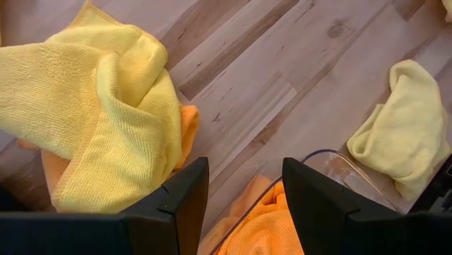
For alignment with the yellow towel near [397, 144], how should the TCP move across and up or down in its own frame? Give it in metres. Right 0.205 m and down 0.060 m.
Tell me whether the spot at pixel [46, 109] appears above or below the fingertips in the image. Above.
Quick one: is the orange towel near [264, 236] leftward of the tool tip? No.
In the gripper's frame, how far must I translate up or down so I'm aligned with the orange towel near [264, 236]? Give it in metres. Down 0.116 m.
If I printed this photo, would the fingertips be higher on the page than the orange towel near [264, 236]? Yes.
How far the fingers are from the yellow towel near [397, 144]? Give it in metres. 0.272 m.
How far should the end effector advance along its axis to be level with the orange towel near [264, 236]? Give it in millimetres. 75 mm.
